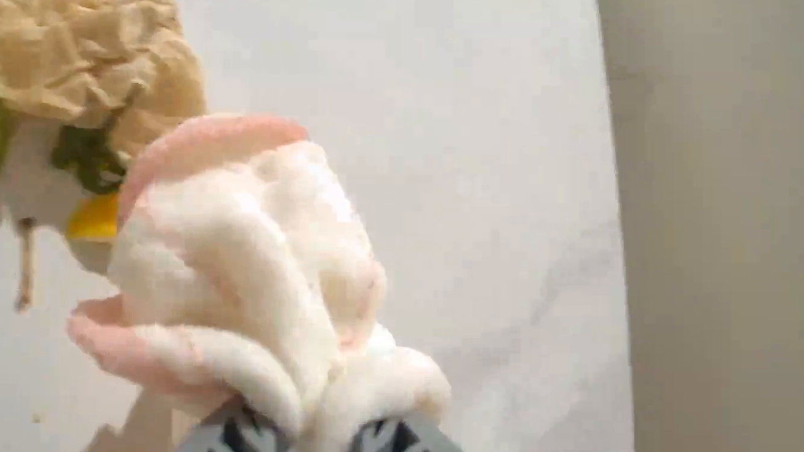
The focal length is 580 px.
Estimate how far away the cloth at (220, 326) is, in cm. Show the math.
True size ≈ 5.0 cm
Endpoints: (132, 382), (368, 235)
Size in pixels = √((368 - 132)² + (382 - 235)²) = 278 px
Depth = focal length × true size / size in pixels = 580 × 5.0 / 278 = 10.4 cm
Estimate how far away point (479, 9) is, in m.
0.508
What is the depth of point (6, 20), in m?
0.180
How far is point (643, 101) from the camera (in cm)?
93.1
